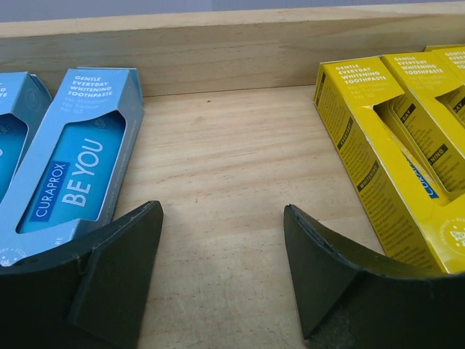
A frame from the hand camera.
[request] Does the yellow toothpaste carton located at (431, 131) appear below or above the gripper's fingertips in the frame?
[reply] Above
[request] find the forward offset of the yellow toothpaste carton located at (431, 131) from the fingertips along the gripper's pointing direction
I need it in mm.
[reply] 33 mm
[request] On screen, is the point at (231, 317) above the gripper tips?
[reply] No
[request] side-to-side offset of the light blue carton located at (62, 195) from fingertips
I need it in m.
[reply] 0.069 m to the left
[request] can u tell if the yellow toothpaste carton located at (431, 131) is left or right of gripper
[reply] Right
